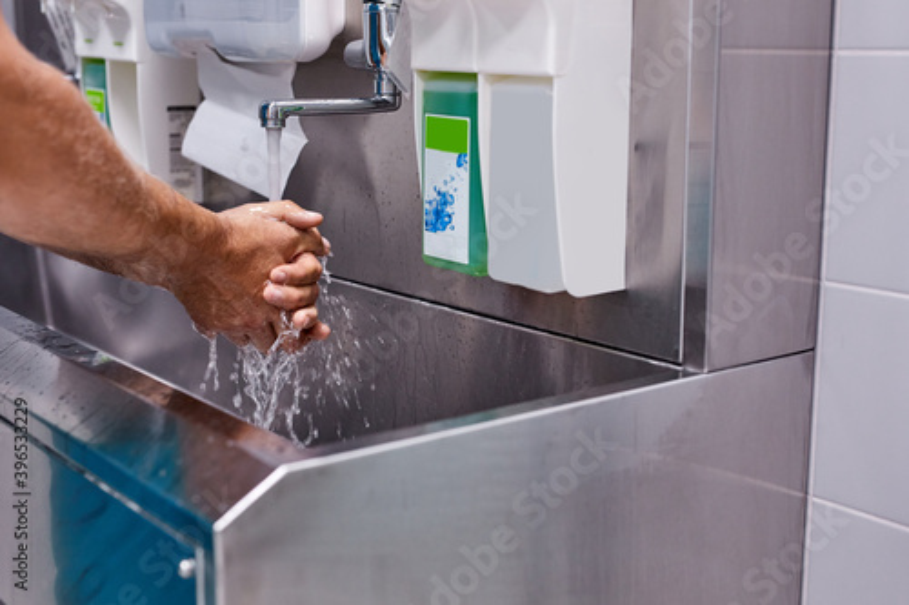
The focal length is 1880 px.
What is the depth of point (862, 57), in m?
1.28
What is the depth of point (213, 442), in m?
1.14
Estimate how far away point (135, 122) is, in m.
1.72
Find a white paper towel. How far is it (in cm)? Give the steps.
Location: (239, 120)
Endpoints: (213, 51), (255, 191)
Size in pixels = sqrt((255 - 213)**2 + (191 - 51)**2) = 146 px
Real size ~ 12.5 cm
Depth = focal length * real size / size in pixels = 1880 * 12.5 / 146 = 161.0 cm
